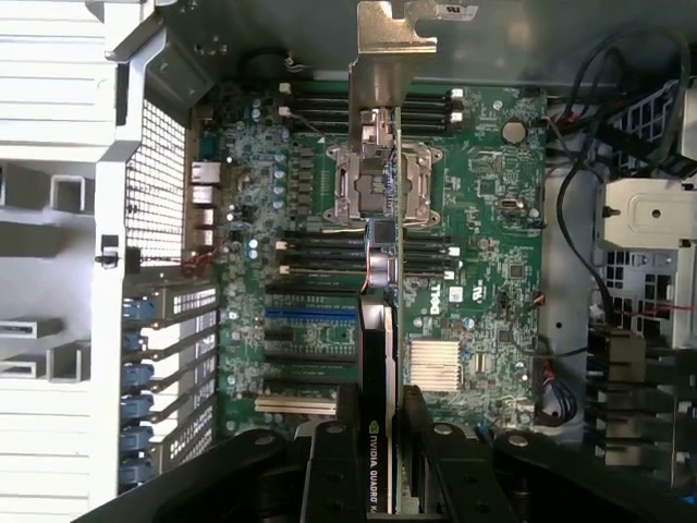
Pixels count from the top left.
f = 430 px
Of the statements the white logo is nearer or the silver bracket is nearer, regarding closeness to the lens, which one holds?
Answer:
The silver bracket is nearer.
If a depth map placed the white logo at the distance where the silver bracket really is, would the mapped distance for the white logo be too high or too low?
Answer:
Too low.
Which half of the photo, left or right, would you crop off to keep the part of the motherboard at pixel [478, 218]?
Answer:
Left.
